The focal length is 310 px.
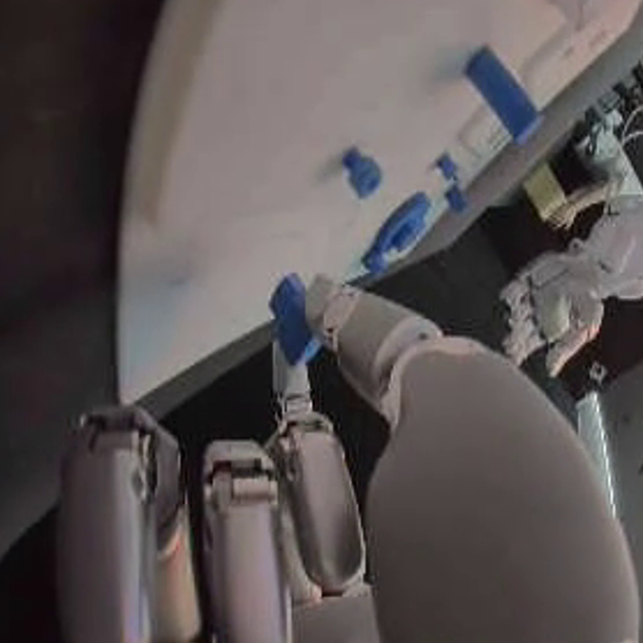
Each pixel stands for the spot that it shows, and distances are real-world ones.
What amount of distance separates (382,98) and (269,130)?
48 millimetres

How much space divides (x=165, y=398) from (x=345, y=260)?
172mm

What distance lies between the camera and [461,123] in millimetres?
203

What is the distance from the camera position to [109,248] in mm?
97

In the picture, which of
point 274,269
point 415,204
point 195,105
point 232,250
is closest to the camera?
point 195,105

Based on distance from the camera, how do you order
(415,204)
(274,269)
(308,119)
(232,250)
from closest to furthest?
(308,119) < (232,250) < (274,269) < (415,204)

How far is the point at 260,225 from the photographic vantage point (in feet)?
0.479

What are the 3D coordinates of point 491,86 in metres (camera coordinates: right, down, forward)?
(0.069, -0.088, 0.115)

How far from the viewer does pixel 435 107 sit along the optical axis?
140 mm

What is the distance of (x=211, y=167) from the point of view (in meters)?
0.084

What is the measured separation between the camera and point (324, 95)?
0.301 feet

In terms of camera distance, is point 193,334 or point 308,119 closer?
point 308,119

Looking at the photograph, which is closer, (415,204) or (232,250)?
(232,250)

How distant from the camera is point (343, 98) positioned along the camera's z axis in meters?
0.097

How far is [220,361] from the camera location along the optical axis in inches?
10.17

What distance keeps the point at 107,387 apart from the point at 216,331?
69 mm

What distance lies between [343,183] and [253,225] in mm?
43

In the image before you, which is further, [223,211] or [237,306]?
[237,306]

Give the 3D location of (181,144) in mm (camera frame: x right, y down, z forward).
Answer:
(-34, -36, 71)

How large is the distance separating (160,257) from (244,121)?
0.184 ft

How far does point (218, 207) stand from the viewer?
0.324ft

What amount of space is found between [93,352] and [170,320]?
38 millimetres

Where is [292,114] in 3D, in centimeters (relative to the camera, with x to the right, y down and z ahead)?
(-1.0, -5.0, 9.0)
